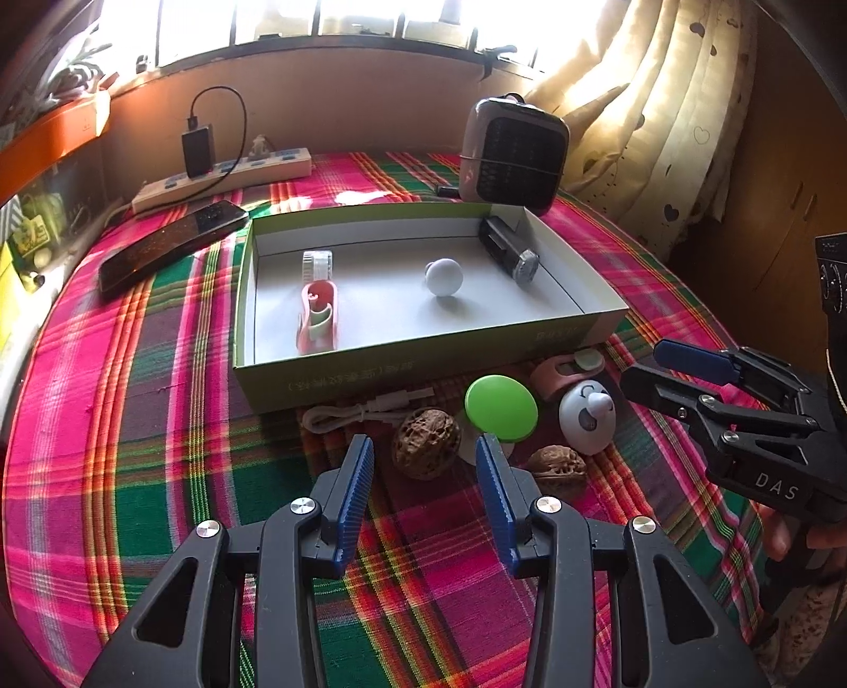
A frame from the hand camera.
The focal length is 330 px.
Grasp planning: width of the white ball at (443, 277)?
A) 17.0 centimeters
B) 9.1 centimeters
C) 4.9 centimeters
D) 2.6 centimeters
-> D
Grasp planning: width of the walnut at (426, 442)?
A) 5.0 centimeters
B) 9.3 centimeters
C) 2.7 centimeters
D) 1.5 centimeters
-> C
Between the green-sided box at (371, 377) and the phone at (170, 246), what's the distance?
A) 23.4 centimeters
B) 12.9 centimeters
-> A
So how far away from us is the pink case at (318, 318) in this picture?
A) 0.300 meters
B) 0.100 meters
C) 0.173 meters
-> C
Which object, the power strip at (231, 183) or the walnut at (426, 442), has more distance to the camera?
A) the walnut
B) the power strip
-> B
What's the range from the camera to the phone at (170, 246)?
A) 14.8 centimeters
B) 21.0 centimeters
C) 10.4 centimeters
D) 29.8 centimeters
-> B
